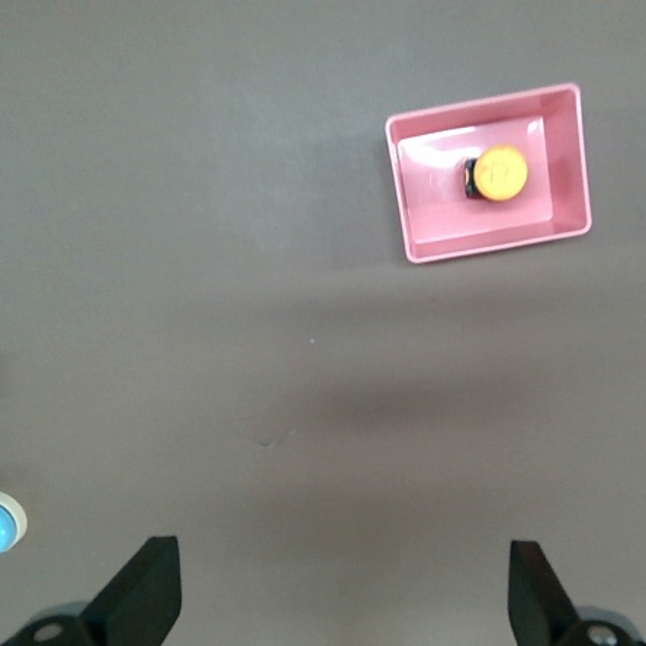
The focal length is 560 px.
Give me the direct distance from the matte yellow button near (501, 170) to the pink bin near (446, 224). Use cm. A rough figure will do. Straight line: 9 centimeters.
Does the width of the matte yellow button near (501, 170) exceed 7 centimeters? no
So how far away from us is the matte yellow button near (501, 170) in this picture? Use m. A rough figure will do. I'd estimate 0.41 meters.
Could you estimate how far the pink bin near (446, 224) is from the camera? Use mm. Close to 495 millimeters.
